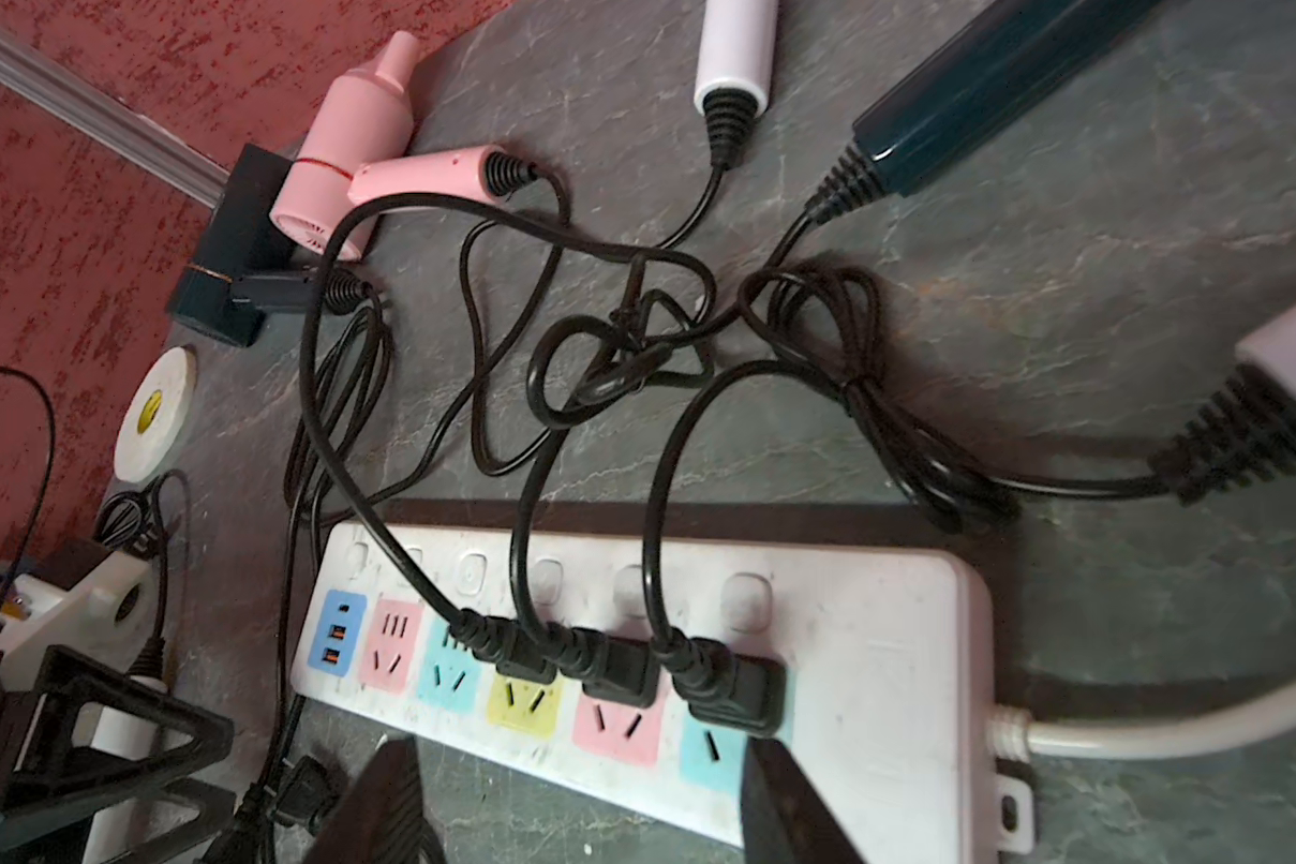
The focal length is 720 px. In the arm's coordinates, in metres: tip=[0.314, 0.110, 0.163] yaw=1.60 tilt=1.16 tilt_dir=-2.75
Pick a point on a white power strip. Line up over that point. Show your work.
White power strip: at (876, 626)
Where the gripper would land: (895, 827)
Gap right in the image ≈ 0.004 m
Gap up in the image ≈ 0.044 m
Image right, in the arm's axes = (cos(yaw), sin(yaw)) = (cos(1.60), sin(1.60)) = (-0.029, 1.000)
Image up, in the arm's axes = (-sin(yaw), cos(yaw)) = (-1.000, -0.029)
Move = gap right * image right + gap up * image up = 0.004 * (-0.029, 1.000) + 0.044 * (-1.000, -0.029) = (-0.044, 0.003) m
New position = tip + move = (0.314, 0.110) + (-0.044, 0.003) = (0.270, 0.113) m
Distance to move = sqrt((-0.044)^2 + 0.003^2) = 0.044 m
Lined up to begin with (within 0.02 m)? 0.044 >= 0.02, so no
